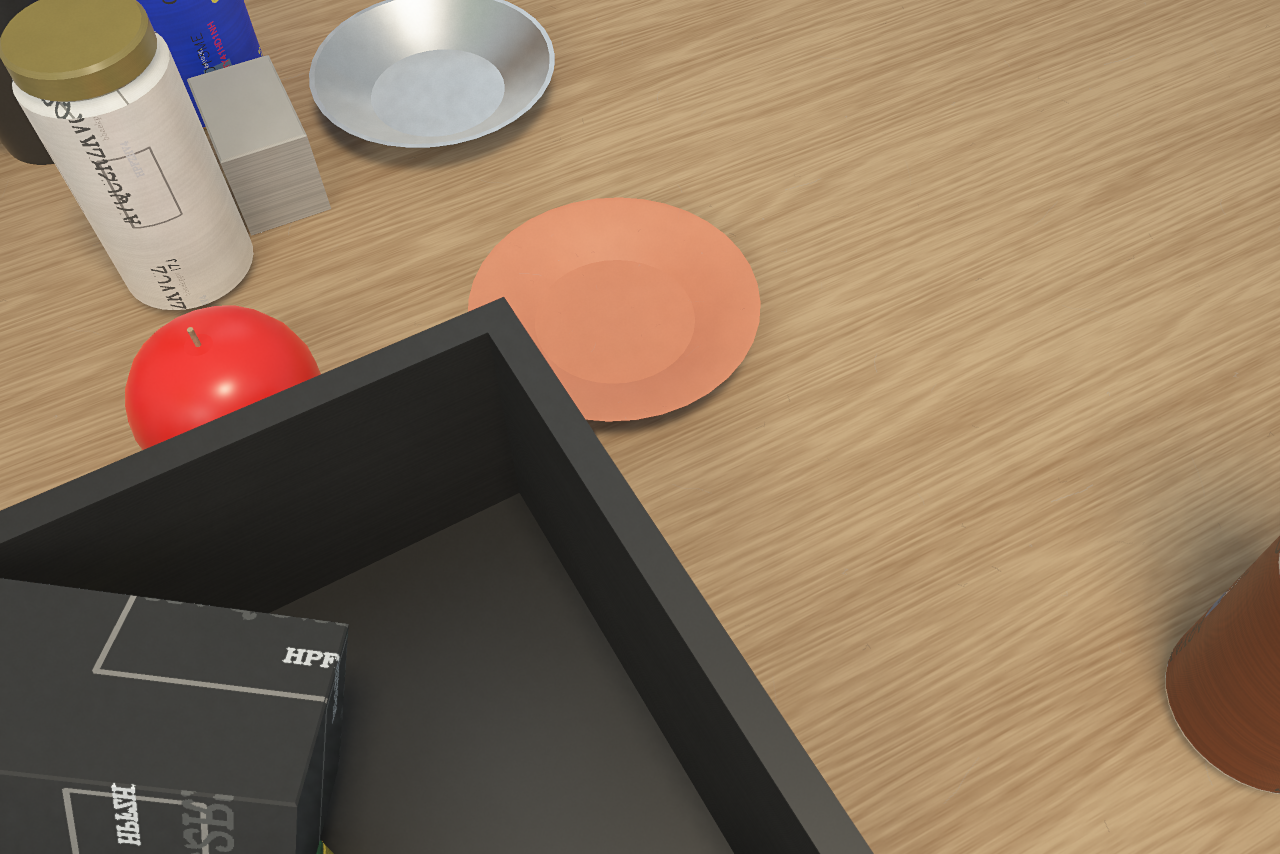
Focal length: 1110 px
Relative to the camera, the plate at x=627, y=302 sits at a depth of 575 millimeters.
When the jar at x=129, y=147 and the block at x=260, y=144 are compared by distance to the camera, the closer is the jar.
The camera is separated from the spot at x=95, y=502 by 376 millimeters.
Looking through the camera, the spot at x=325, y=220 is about 617 millimeters away.
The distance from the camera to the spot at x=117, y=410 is 545 millimeters.
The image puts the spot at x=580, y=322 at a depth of 568 millimeters.
